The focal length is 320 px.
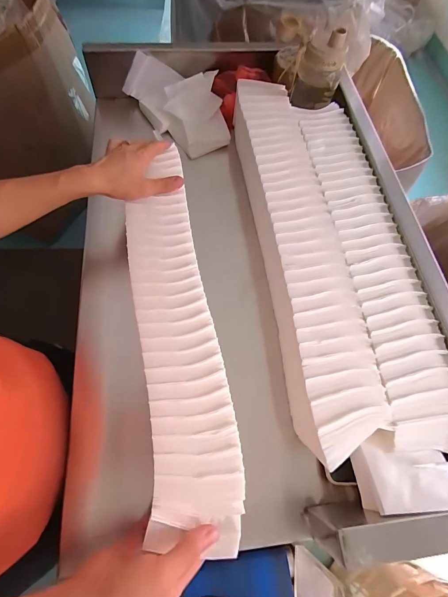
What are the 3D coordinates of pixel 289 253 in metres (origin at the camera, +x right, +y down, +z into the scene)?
(0.093, -0.066, 0.456)

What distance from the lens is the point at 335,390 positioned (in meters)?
0.390

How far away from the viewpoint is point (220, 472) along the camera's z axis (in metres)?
0.349

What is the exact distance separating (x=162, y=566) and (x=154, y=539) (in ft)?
0.094

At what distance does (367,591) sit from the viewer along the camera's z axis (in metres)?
0.911

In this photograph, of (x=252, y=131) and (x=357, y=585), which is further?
(x=357, y=585)

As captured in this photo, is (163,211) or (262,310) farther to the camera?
(262,310)

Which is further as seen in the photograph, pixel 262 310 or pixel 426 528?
pixel 262 310

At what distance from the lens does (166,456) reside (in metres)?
0.349

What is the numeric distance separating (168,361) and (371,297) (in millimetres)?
283

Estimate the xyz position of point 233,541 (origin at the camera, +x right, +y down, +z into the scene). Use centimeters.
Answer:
(0.8, 24.1, 33.6)

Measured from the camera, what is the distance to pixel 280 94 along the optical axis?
0.589 m

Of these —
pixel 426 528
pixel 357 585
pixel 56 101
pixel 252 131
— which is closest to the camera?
pixel 426 528

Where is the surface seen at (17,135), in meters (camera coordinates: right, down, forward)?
(-0.752, -0.595, 1.082)

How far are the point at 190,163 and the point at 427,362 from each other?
536mm

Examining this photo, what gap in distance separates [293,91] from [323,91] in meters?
0.056

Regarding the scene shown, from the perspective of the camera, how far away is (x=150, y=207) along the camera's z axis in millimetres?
464

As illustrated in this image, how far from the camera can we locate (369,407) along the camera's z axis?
1.266 feet

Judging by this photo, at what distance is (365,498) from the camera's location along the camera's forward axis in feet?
1.273

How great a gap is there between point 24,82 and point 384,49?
4.275 ft

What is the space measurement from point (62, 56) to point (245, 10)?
30.24 inches

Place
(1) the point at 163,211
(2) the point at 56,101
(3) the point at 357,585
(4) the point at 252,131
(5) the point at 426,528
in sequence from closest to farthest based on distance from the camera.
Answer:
(5) the point at 426,528 < (1) the point at 163,211 < (4) the point at 252,131 < (3) the point at 357,585 < (2) the point at 56,101

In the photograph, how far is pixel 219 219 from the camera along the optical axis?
63.6 cm
